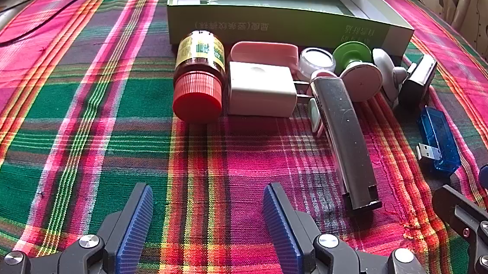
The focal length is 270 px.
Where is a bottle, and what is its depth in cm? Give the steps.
Pixel: (199, 70)
Opposite edges: (174, 75), (226, 78)
Apparent size = √((226 - 174)² + (78 - 75)²) = 52 px
Actual size ≈ 3.0 cm
Distance = focal length · actual size / apparent size = 270 · 3.0 / 52 = 15.6 cm
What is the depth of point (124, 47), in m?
0.217
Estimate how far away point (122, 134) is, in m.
0.152
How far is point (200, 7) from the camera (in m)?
0.189
